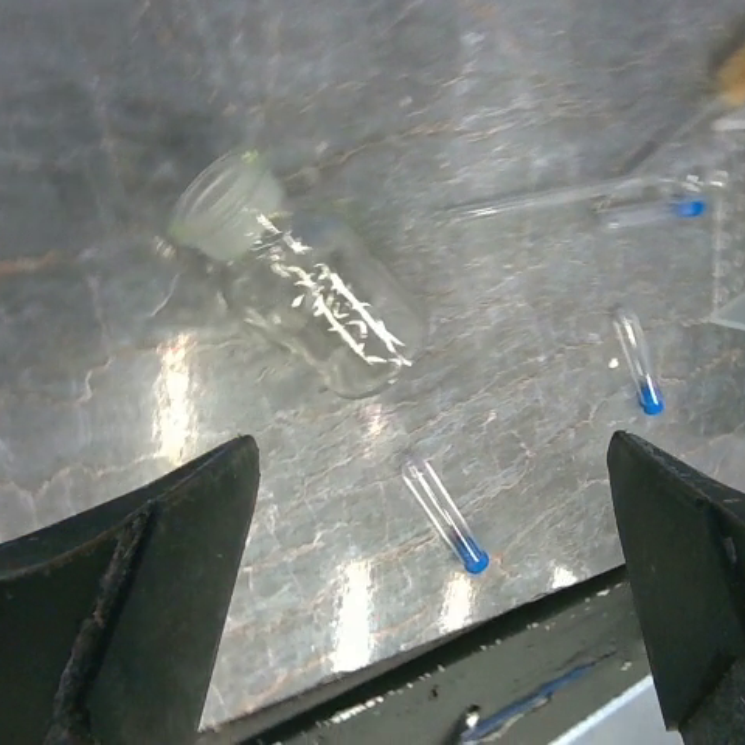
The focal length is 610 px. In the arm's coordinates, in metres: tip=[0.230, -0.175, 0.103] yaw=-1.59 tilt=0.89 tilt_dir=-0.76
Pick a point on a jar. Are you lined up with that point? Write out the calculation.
Jar: pixel (303, 283)
Where the gripper would land if lowered straight down: (269, 374)
Offset right in the picture ≈ 0.014 m
Offset up in the picture ≈ 0.031 m
Picture right, in the arm's axes = (cos(yaw), sin(yaw)) = (cos(-1.59), sin(-1.59)) = (-0.019, -1.000)
Picture up, in the arm's axes = (-sin(yaw), cos(yaw)) = (1.000, -0.019)
Move = offset right × picture right + offset up × picture up = 0.014 × (-0.019, -1.000) + 0.031 × (1.000, -0.019) = (0.031, -0.015) m
Target = tip + move = (0.230, -0.175) + (0.031, -0.015) = (0.261, -0.190) m
Length of the move = √(0.031² + (-0.015)²) = 0.034 m
Lined up (within 0.02 m)? 0.034 ≥ 0.02, so no
